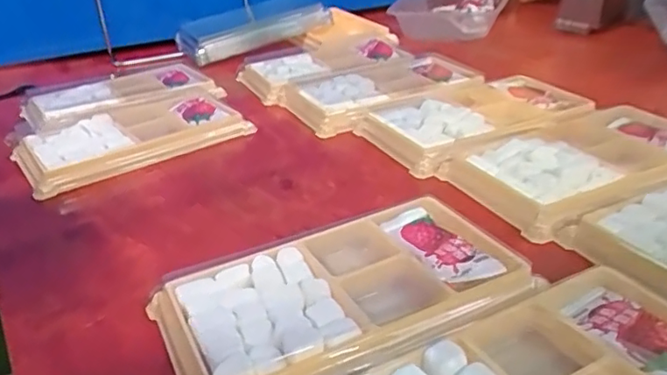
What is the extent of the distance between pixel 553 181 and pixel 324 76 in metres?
0.222

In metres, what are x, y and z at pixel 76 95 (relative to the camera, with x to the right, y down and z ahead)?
(-0.202, -0.073, 0.457)

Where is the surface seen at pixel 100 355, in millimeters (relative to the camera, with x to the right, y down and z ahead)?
(-87, 62, 215)

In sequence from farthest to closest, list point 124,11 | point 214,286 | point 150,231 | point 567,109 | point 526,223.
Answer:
point 124,11 → point 567,109 → point 150,231 → point 526,223 → point 214,286

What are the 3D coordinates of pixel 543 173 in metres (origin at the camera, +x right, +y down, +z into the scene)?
(0.103, -0.007, 0.285)

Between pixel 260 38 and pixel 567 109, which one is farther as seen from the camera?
pixel 260 38

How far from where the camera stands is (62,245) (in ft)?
0.914

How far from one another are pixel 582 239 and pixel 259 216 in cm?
15.5

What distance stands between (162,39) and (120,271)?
39.6 cm

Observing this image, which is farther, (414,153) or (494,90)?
(494,90)

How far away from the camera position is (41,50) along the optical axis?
0.585 m

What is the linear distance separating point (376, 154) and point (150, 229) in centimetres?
13.9

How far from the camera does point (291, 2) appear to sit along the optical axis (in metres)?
0.604

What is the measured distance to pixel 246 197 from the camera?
0.319 m

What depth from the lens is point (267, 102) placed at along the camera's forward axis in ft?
1.471

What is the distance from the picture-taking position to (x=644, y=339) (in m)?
0.188

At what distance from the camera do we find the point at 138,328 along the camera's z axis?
0.740 ft

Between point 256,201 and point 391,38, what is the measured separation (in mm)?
304

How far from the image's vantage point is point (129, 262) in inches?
10.31

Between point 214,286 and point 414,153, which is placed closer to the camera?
point 214,286

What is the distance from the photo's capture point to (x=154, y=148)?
1.191ft

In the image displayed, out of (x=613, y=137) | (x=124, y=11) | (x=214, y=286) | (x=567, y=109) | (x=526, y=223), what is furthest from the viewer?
(x=124, y=11)

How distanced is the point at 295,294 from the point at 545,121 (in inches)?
8.55
